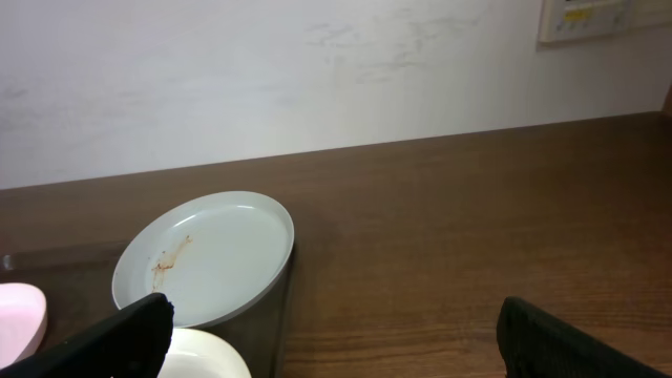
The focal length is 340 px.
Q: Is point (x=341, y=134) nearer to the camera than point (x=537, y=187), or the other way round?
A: point (x=537, y=187)
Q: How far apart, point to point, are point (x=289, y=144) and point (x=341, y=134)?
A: 97 mm
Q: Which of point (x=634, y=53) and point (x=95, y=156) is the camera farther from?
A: point (x=95, y=156)
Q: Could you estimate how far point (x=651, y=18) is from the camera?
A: 515 mm
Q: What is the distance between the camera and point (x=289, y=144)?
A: 623 mm
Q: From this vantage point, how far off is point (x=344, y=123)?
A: 603 mm
